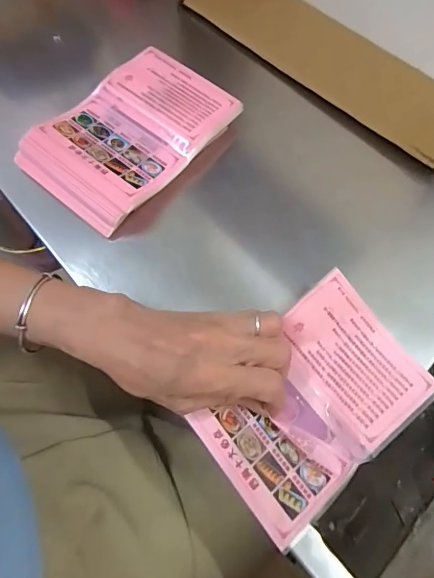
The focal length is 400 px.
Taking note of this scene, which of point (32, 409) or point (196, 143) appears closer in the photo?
point (196, 143)

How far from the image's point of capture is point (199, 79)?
1.246 feet

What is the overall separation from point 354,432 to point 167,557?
0.248 meters

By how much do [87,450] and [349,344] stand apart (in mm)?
304

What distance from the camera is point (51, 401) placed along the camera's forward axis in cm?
46.7

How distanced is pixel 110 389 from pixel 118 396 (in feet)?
0.049

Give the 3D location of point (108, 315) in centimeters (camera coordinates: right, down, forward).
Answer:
(-7.8, 1.7, 29.9)

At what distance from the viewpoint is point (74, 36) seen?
0.668m

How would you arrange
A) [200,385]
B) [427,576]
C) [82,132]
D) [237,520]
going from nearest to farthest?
[200,385]
[82,132]
[427,576]
[237,520]

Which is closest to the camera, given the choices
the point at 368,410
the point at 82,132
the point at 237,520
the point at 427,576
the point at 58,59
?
the point at 368,410

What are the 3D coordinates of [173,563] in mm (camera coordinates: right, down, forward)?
(-41, 259, 432)

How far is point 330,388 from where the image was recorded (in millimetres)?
322

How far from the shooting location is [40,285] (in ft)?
1.048

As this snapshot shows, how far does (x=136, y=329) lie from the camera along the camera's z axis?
11.46 inches

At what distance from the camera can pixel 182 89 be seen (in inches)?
14.86

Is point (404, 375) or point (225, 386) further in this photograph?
point (404, 375)

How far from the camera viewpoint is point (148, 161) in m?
0.358

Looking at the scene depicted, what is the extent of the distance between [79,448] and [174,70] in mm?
406

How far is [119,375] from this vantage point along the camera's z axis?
0.948 feet

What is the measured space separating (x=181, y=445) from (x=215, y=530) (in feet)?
0.318

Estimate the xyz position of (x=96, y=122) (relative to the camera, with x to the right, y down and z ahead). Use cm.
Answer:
(-11.5, -15.9, 36.6)

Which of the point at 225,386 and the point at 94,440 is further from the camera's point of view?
the point at 94,440

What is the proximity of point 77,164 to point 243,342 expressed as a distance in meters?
0.207
